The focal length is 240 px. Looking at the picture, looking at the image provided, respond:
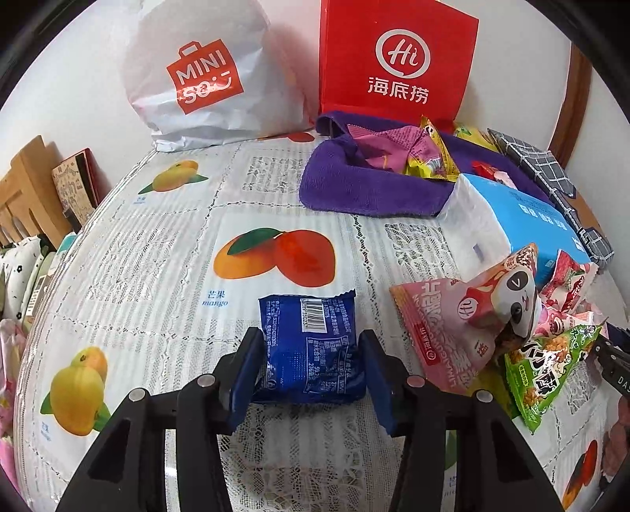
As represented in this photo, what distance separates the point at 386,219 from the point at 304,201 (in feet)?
0.229

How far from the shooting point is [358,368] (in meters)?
0.098

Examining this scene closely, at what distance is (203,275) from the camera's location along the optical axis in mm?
149

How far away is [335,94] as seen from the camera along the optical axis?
28.1cm

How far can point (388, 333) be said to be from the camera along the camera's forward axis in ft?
0.424

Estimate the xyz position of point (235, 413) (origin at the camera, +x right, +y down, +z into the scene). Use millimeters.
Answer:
(-23, 43, 64)

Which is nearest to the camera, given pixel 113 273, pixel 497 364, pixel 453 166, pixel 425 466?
pixel 425 466

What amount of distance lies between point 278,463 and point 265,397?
0.033 meters

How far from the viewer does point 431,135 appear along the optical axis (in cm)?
22.8

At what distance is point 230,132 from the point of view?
0.284 meters

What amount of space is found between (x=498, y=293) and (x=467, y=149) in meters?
0.358

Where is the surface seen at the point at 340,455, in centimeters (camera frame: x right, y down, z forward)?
(1.3, 8.1, 8.5)

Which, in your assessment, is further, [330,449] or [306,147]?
[306,147]

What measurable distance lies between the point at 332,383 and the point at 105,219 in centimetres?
27.2

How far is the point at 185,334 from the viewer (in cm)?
12.2

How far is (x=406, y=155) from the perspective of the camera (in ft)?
0.597

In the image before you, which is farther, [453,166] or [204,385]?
[453,166]
